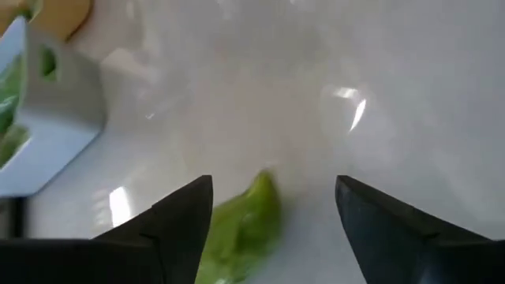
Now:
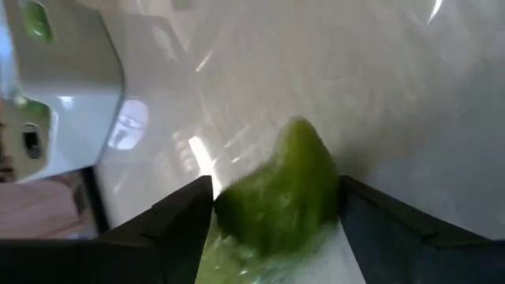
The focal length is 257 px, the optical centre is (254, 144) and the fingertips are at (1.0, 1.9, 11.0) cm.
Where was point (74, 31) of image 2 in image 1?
[75, 78]
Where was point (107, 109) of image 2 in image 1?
[80, 144]
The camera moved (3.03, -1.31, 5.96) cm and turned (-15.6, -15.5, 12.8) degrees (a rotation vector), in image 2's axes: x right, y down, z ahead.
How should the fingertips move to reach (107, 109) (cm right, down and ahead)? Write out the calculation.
In image 1: (80, 144)
Lens distortion: small
Corrected for the turn = (80, 144) rotated by (15.6, 15.5, -12.8) degrees = (162, 105)
Disparity in x = 162 − 107 = 55 px
Pixels from centre = 162 − 254 = -92 px
Depth = (focal length × move right − pixels from centre × move ahead) ÷ disparity = (257 × 3.03 − (-92) × 5.96) ÷ 55 = (778.71 − (-548.32)) ÷ 55 = 1327.03 ÷ 55 = 24.1 cm
Right of the camera ≈ -13.9 cm
Down from the camera ≈ -3.3 cm
Offset = (right, down, depth) − fingertips = (-13.9, -3.3, 24.1) − (1.0, 1.9, 11.0) = (-14.9, -5.2, 13.1) cm
Is that point where the fingertips would close? no
